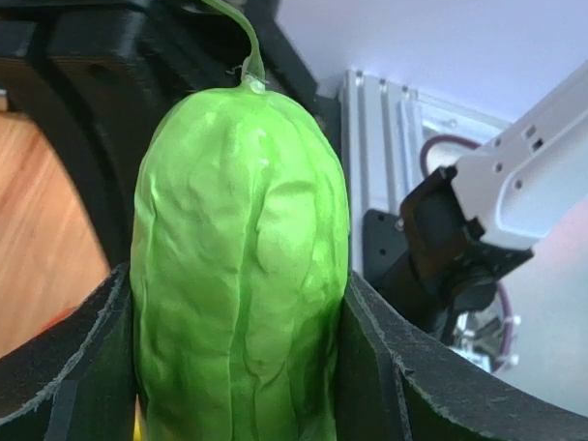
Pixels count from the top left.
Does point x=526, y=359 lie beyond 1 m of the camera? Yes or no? no
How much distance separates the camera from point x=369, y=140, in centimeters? 67.5 cm
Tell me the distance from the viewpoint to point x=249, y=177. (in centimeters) 11.1 cm
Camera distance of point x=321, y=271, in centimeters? 12.0 cm
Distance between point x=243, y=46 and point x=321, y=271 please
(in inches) 2.9 in
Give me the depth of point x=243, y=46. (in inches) 6.5 in
